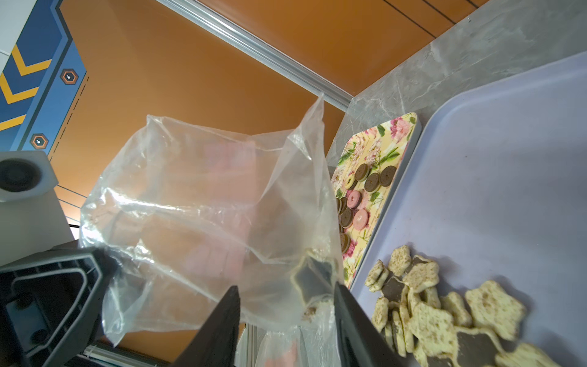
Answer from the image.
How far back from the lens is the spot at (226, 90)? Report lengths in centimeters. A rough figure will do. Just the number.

67

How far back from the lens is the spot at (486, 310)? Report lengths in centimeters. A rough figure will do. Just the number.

13

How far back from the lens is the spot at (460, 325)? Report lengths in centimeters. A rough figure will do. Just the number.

14

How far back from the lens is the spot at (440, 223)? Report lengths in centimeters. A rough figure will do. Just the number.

20

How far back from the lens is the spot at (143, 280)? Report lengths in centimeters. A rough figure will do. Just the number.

11

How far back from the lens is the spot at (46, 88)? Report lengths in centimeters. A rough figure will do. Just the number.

59

